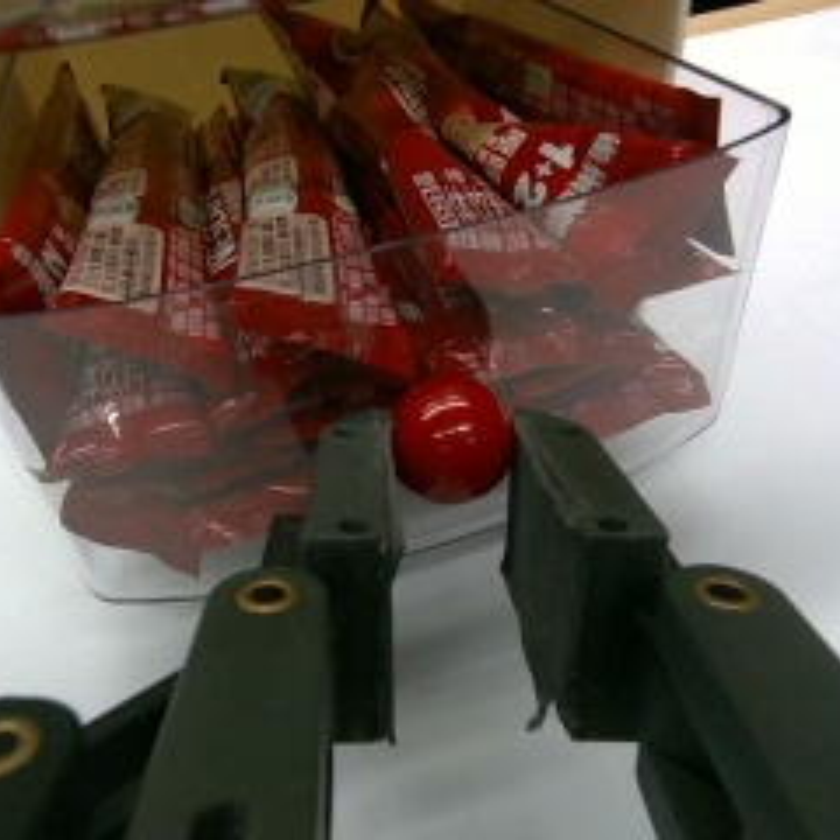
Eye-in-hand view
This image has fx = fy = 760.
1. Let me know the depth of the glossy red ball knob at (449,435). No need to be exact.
93 mm.
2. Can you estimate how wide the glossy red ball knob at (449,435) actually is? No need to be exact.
15 mm.
